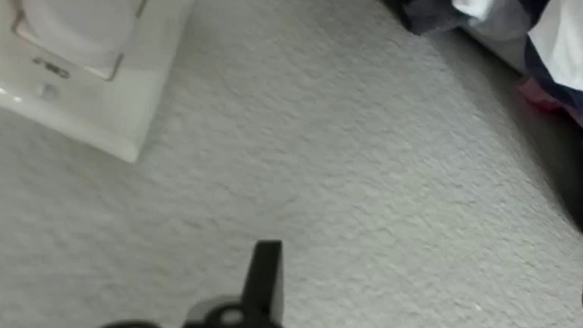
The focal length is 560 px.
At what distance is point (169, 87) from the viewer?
0.223 metres

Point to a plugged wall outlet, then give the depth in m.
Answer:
(71, 37), 0.189 m

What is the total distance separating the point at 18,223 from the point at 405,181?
18.1 cm

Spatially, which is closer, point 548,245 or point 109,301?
point 109,301

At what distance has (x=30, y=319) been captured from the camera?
6.20 inches

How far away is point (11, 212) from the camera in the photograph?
0.168 m

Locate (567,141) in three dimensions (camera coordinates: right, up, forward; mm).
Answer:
(218, 18, 433)

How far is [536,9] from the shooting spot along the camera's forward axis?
0.300 meters

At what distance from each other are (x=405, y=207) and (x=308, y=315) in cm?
8.9

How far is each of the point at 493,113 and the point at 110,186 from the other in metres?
0.277

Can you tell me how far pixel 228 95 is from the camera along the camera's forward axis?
0.788ft

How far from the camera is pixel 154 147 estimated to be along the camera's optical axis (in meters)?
0.206

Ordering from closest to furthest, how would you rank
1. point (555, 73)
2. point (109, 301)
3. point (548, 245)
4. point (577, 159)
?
point (109, 301) < point (555, 73) < point (548, 245) < point (577, 159)

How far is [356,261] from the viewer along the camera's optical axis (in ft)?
0.786

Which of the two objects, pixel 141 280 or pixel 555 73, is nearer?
pixel 141 280

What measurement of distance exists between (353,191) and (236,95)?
0.226 feet

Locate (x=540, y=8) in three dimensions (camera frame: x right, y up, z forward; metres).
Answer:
(0.133, 0.083, 0.298)

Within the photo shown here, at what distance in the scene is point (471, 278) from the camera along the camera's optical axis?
0.282 meters
